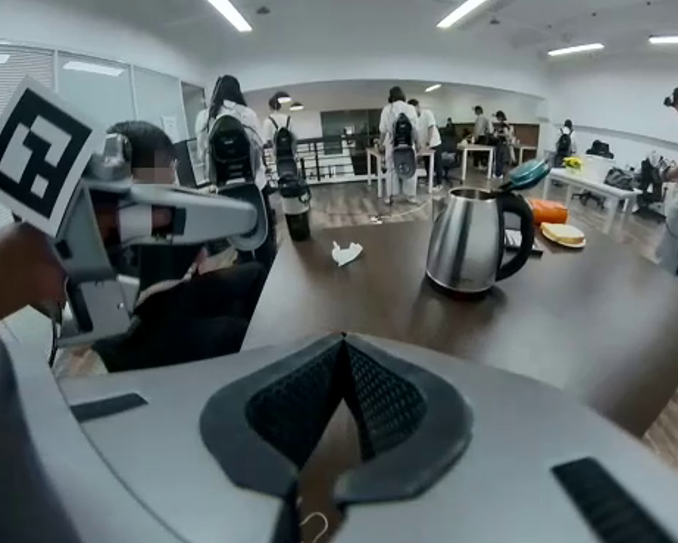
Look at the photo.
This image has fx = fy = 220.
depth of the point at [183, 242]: 133 millimeters
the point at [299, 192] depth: 612 millimeters
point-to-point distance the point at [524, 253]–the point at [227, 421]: 495 millimeters
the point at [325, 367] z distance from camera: 100 millimeters
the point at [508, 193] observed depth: 321 millimeters
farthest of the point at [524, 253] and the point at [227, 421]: the point at [524, 253]
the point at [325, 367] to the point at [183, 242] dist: 120 millimeters
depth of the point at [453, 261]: 384 millimeters
